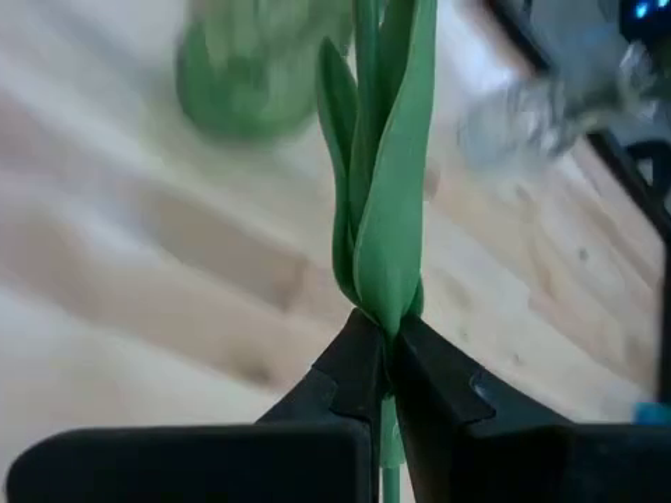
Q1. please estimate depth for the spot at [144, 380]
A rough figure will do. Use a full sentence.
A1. The distance between the lens and the spot at [144, 380] is 22cm.

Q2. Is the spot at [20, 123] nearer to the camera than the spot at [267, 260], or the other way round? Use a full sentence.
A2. Between the spot at [267, 260] and the spot at [20, 123], the one more in the foreground is the spot at [20, 123].

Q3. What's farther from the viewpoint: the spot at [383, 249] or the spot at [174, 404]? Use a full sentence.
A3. Of the spot at [383, 249] and the spot at [174, 404], the more distant from the viewpoint is the spot at [174, 404].

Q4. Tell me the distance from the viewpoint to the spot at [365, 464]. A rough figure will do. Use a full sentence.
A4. The spot at [365, 464] lies at roughly 4cm from the camera.

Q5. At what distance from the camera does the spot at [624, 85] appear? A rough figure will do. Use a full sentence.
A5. In this image, the depth of the spot at [624, 85] is roughly 30cm.

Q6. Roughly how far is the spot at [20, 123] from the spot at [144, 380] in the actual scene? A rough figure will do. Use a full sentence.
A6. In the real scene, the spot at [20, 123] and the spot at [144, 380] are separated by 13cm, point to point.

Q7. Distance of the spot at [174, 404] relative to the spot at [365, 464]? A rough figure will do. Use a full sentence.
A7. The direct distance between the spot at [365, 464] and the spot at [174, 404] works out to 21cm.

